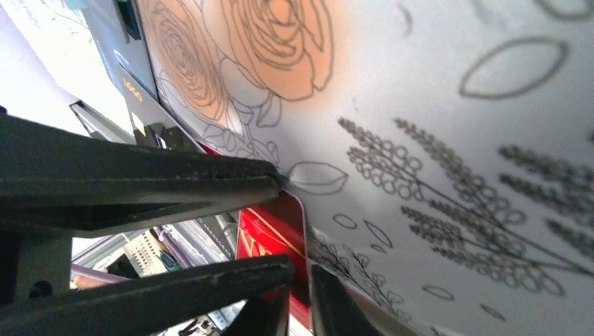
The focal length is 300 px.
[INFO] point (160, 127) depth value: 0.127 meters
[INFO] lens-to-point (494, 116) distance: 0.030 meters
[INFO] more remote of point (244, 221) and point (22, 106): point (22, 106)
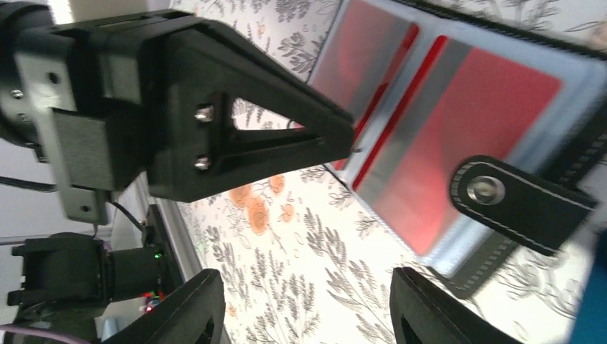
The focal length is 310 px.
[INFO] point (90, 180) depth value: 0.097 meters
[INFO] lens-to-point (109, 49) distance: 0.085 meters
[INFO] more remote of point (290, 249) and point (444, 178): point (290, 249)
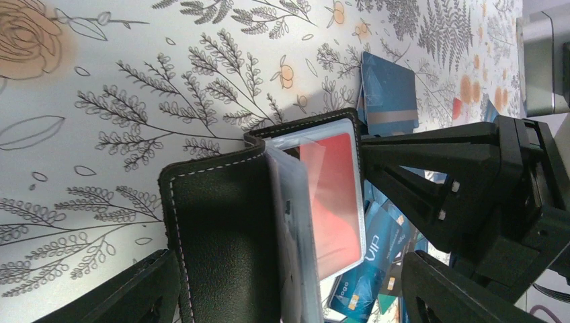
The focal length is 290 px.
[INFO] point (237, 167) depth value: 0.108 meters
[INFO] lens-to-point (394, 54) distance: 0.250 meters
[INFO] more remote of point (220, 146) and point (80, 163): point (220, 146)
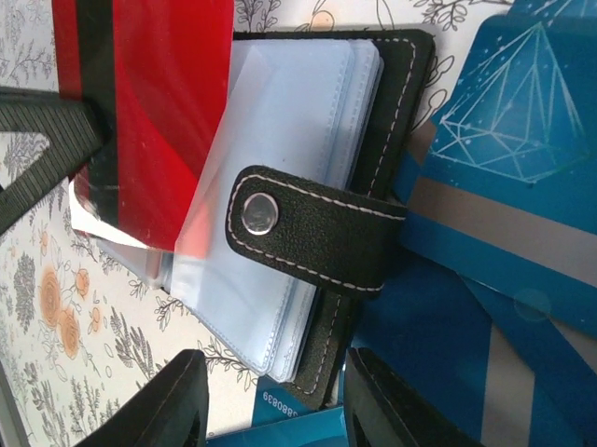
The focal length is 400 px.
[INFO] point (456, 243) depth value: 0.092 meters
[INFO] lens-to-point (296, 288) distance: 0.112 meters
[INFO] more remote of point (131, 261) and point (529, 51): point (131, 261)
